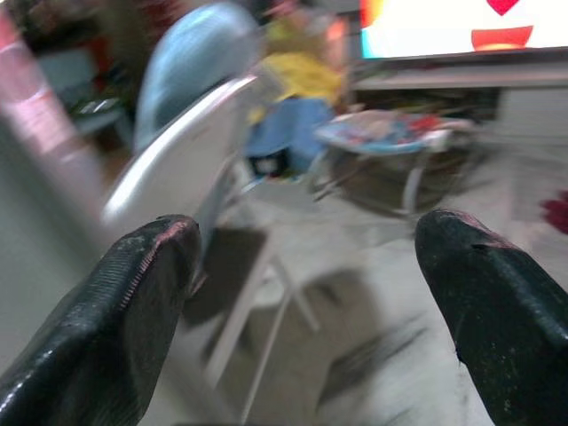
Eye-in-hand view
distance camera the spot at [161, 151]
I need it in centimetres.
I'd say 37.6 centimetres.
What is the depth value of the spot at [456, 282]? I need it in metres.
Roughly 0.080 metres.
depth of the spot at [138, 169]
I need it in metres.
Close to 0.351 metres.
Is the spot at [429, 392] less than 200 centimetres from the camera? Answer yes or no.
yes
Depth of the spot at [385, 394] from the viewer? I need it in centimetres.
The depth is 84.6 centimetres.
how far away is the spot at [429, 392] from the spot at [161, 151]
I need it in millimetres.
I get 817 millimetres.
